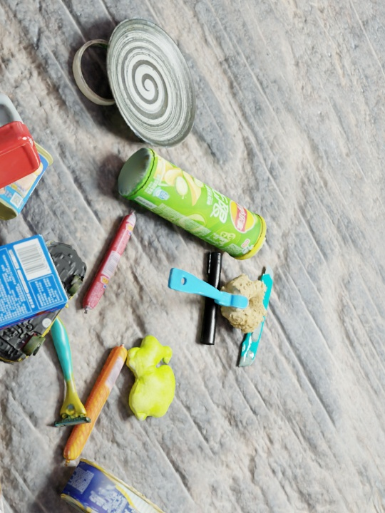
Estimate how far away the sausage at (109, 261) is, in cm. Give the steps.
Edge pixels: (135, 213), (85, 312)
Physical size across the line of sight ≈ 14.0 cm
Size in pixels = √((135 − 85)² + (312 − 213)²) = 111 px
Focal length ≈ 650 px
Distance from the camera = focal length × physical size / size in pixels = 650 × 14.0 / 111 = 82.0 cm
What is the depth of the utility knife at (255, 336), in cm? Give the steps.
Edge pixels: (270, 270), (244, 366)
Physical size across the line of sight ≈ 14.8 cm
Size in pixels = √((270 − 244)² + (366 − 270)²) = 99 px
Distance from the camera = focal length × physical size / size in pixels = 650 × 14.8 / 99 = 97.2 cm
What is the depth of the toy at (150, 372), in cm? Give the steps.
Edge pixels: (149, 335), (154, 417)
Physical size across the line of sight ≈ 10.6 cm
Size in pixels = √((154 − 149)² + (417 − 335)²) = 82 px
Distance from the camera = focal length × physical size / size in pixels = 650 × 10.6 / 82 = 84.0 cm
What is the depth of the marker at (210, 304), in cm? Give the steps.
Edge pixels: (215, 251), (207, 345)
Physical size across the line of sight ≈ 13.2 cm
Size in pixels = √((215 − 207)² + (345 − 251)²) = 94 px
Distance from the camera = focal length × physical size / size in pixels = 650 × 13.2 / 94 = 91.3 cm
